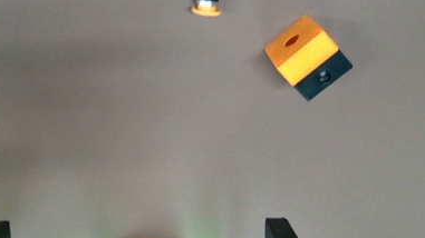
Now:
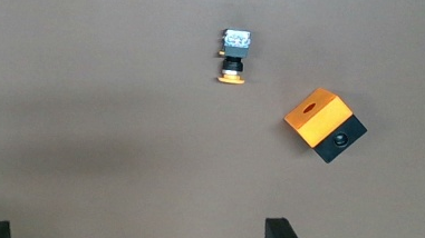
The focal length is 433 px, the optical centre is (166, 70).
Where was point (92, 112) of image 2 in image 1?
[54, 49]
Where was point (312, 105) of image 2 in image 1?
[295, 37]
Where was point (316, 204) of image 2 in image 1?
[295, 132]
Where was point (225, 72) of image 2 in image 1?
[200, 3]
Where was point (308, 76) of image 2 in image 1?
[293, 2]
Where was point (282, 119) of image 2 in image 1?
[263, 50]
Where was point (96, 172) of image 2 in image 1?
[66, 110]
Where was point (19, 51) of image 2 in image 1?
out of view
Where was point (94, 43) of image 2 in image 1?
out of view
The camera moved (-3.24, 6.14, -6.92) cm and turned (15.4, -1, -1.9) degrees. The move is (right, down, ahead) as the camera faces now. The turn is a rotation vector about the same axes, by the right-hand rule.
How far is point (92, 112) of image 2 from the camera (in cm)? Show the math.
Match in image 1: (54, 49)
Lens distortion: small
With the camera's turn undone = (54, 49) rotated by (-15.4, 1, 1.9) degrees = (58, 163)
Parallax in y = 163 - 112 = 51 px
Pixels from centre = 163 - 70 = 93 px
Depth = (focal length * move down - pixels from centre * move ahead) / parallax = (433 * 6.14 - 93 * (-6.92)) / 51 = (2658.62 - (-643.56)) / 51 = 3302.18 / 51 = 64.7 cm
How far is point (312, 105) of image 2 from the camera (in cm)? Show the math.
Match in image 1: (295, 37)
Lens distortion: small
With the camera's turn undone = (295, 37) rotated by (-15.4, 1, 1.9) degrees = (305, 159)
Parallax in y = 159 - 105 = 54 px
Pixels from centre = 159 - 70 = 89 px
Depth = (focal length * move down - pixels from centre * move ahead) / parallax = (433 * 6.14 - 89 * (-6.92)) / 54 = (2658.62 - (-615.88)) / 54 = 3274.5 / 54 = 60.6 cm
